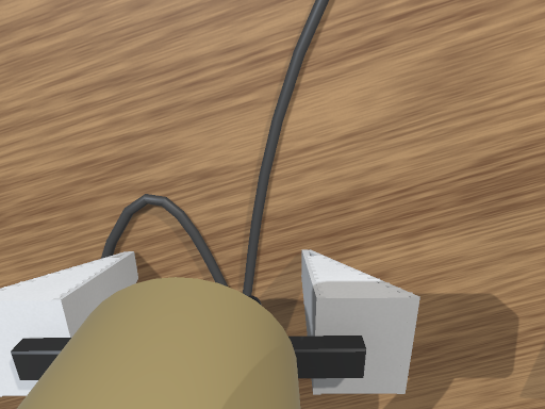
From where the picture was taken, the point at (33, 226) is about 140 millimetres away.
The camera is separated from the point at (374, 288) by 99 millimetres.
Of the two, the point at (138, 279) and the point at (413, 42), the one nearest the camera is the point at (413, 42).
The straight-line distance between the point at (413, 42) and the point at (317, 402) is 164 millimetres.
In the depth comparison of the point at (317, 402) and the point at (442, 177), the closer one is the point at (442, 177).
The point at (516, 337) sits 159 millimetres from the camera.
The vector from the point at (33, 226) to the point at (516, 337) has a length of 213 millimetres.
